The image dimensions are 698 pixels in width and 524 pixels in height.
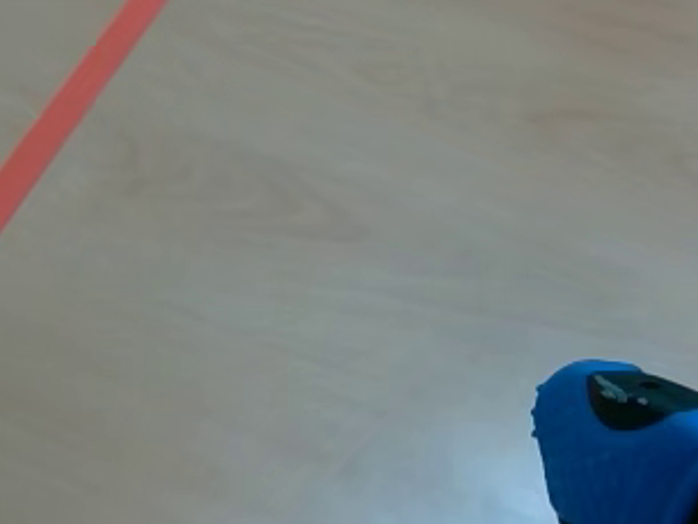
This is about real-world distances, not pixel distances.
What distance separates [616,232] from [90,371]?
25.0 centimetres

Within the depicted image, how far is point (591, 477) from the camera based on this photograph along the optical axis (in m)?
0.103

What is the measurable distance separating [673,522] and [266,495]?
260mm

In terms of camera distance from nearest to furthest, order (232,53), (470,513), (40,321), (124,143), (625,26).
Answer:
(470,513), (40,321), (124,143), (232,53), (625,26)

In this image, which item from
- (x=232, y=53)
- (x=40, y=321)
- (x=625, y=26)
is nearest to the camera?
(x=40, y=321)

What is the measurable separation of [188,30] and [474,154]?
0.561ft

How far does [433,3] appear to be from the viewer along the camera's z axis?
532 mm

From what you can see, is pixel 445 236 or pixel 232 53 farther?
pixel 232 53

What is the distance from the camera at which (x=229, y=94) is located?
1.545 feet

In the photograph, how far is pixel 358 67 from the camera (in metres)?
0.493

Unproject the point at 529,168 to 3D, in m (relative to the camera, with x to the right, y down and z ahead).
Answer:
(0.087, -0.045, 0.458)

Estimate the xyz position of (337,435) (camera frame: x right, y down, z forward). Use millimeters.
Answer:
(-5, 69, 354)

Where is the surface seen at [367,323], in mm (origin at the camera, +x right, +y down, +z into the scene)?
(7, 27, 389)

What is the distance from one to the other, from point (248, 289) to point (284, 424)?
69mm

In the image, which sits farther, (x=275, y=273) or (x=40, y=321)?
(x=275, y=273)

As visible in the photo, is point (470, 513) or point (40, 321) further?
point (40, 321)

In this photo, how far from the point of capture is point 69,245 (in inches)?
15.72

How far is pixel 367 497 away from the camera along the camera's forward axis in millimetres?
338

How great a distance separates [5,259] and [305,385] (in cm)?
14.7

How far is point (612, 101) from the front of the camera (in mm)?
494

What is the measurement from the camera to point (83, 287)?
38.6 cm

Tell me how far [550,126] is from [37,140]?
0.844 ft

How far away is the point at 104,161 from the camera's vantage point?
1.422 feet
